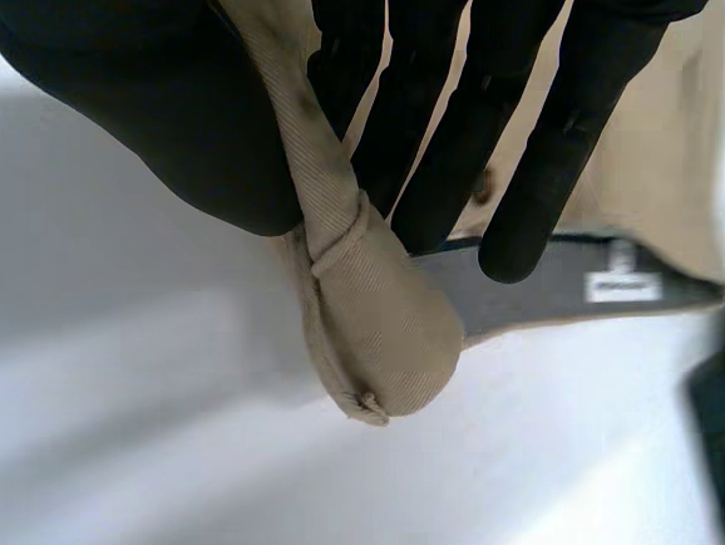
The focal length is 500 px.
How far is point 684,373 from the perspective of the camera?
1.073ft

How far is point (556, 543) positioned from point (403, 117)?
23.0 centimetres

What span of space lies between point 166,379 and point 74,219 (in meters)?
0.058

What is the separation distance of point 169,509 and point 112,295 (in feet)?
0.233

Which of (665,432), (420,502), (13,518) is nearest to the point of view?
(13,518)

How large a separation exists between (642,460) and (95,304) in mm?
303

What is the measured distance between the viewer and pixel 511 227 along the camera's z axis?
128mm

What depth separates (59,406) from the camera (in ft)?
0.476

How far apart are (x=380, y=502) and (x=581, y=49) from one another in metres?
0.173

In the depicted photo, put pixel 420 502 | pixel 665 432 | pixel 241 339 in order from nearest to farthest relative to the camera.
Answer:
pixel 241 339, pixel 420 502, pixel 665 432

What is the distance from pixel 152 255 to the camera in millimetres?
162

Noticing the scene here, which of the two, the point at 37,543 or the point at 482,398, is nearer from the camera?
the point at 37,543

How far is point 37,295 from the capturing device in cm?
14.5

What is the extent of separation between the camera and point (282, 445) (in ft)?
0.591

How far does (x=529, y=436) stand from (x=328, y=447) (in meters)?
0.113

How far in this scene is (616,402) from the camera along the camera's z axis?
0.937ft

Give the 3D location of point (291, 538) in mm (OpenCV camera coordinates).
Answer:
(-26, 96, 178)

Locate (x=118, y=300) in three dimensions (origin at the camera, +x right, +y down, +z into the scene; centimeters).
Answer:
(-7.8, 0.9, 15.6)

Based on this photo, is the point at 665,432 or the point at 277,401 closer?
the point at 277,401

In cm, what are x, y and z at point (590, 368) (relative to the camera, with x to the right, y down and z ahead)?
(12.7, 5.4, 27.7)

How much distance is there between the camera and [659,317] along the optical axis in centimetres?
31.8

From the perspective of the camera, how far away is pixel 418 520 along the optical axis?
0.679 ft

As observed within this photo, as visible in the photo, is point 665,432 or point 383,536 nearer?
point 383,536
